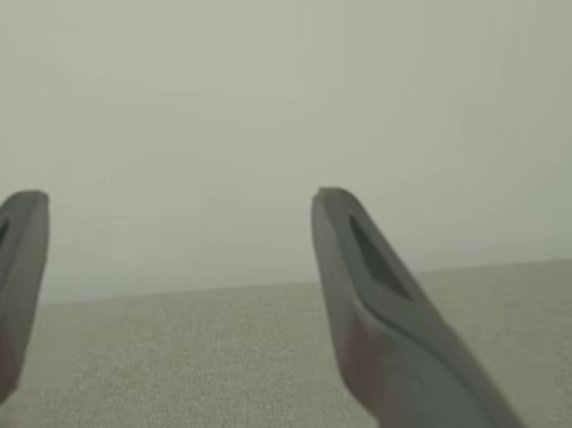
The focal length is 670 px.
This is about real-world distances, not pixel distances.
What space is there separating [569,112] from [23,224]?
1.970 feet

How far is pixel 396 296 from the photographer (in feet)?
0.30

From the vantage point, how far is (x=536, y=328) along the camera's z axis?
1.427ft

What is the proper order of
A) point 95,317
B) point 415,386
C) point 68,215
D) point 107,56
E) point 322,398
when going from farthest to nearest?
point 68,215, point 107,56, point 95,317, point 322,398, point 415,386

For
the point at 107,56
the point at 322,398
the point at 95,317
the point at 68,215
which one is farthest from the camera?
the point at 68,215

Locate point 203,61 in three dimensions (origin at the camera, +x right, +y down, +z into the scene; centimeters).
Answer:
(-7.1, -13.2, 56.0)

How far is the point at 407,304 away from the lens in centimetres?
9.1

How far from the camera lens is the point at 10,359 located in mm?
84

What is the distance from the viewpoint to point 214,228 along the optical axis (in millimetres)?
625

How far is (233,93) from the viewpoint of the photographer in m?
0.57

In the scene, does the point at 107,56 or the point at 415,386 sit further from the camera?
the point at 107,56

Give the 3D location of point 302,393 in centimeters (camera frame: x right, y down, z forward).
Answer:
(0.7, 9.6, 37.3)

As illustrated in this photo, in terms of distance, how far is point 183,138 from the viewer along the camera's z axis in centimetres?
58.6

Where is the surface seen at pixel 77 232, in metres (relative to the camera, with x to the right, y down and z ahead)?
(-0.197, 0.019, 0.614)

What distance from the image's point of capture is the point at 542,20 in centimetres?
57.7

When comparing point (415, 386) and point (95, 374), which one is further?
point (95, 374)

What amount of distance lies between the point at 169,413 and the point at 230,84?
306 millimetres

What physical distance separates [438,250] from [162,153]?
27.5 cm

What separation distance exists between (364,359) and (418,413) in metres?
0.01

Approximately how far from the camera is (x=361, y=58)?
1.883 feet

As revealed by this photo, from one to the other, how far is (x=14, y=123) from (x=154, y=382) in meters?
0.30

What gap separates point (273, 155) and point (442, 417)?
529 millimetres

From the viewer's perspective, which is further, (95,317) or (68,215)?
(68,215)
